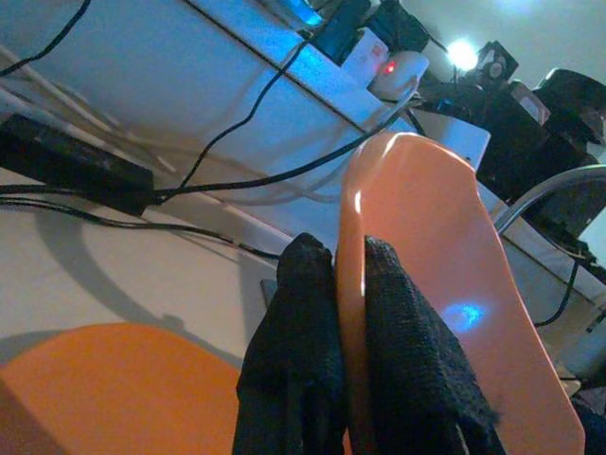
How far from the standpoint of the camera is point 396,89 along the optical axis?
434mm

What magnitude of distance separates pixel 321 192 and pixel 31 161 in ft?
0.971

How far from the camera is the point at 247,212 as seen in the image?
18.34 inches

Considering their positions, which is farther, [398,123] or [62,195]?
[398,123]

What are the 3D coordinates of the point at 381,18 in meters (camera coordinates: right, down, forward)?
(0.089, -0.255, 0.447)

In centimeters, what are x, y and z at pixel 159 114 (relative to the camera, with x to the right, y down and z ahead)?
(-14.8, -12.2, 38.5)

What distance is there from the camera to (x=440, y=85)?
0.490m

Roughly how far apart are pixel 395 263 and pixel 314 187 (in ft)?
1.308

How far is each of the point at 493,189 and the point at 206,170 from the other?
17.85 inches

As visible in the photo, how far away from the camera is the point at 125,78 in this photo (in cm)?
36.3

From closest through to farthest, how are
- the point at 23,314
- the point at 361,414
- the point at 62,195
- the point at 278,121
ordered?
the point at 361,414, the point at 23,314, the point at 62,195, the point at 278,121

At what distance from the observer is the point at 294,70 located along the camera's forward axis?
0.389m

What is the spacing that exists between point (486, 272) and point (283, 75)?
11.34 inches

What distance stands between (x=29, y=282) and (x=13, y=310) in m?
0.028

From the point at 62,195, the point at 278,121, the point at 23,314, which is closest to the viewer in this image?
the point at 23,314

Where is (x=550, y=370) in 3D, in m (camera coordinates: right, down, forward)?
(0.129, 0.071, 0.202)

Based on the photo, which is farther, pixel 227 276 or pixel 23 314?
pixel 227 276

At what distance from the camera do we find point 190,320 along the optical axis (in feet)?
1.019

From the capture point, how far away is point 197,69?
1.218 feet

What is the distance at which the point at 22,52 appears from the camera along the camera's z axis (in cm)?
33.5

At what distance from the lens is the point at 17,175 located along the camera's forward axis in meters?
0.321

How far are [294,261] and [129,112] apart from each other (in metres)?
0.370

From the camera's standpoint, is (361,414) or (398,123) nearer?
(361,414)
